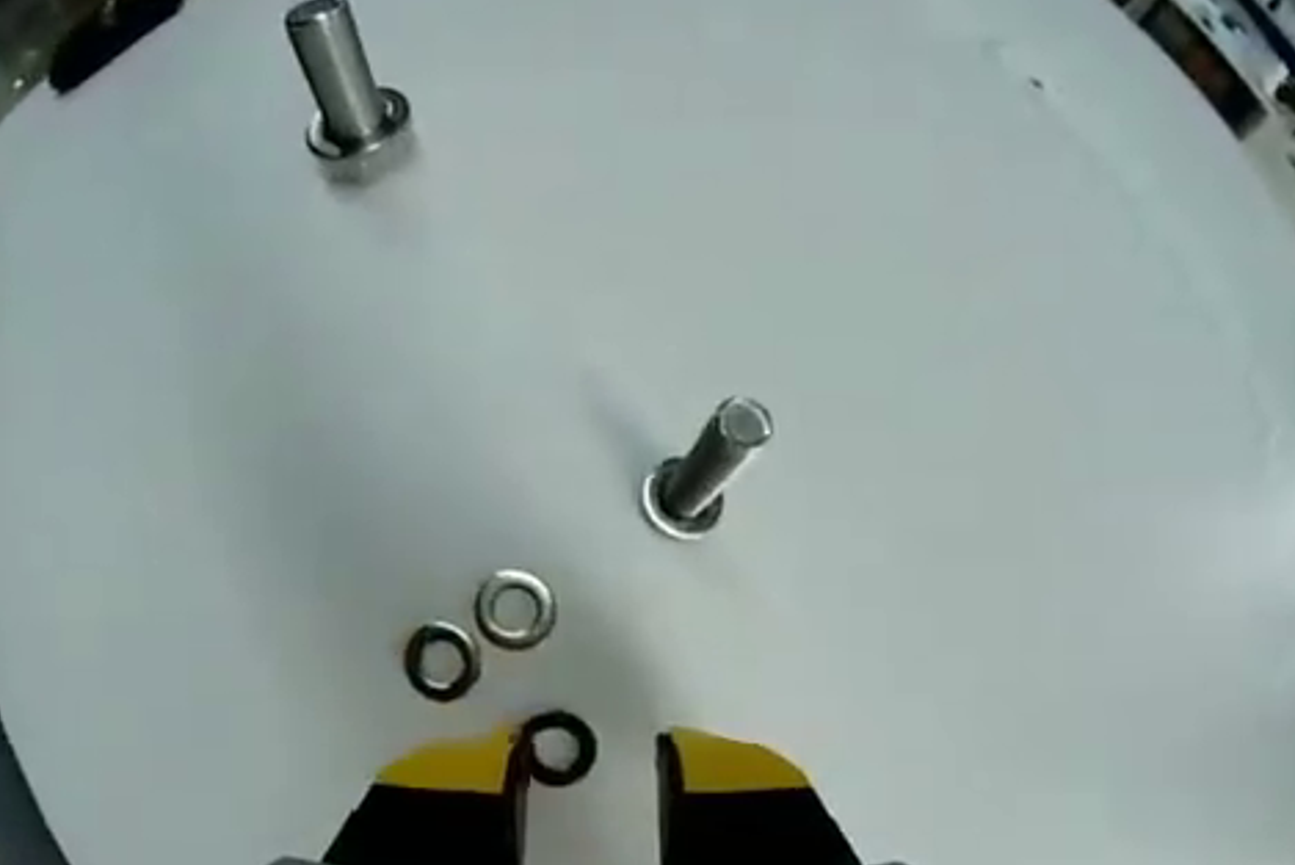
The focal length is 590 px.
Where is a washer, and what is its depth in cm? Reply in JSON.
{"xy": [509, 581], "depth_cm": 13.6}
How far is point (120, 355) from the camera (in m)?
0.155
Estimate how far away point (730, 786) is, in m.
0.083
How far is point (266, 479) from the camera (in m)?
0.143
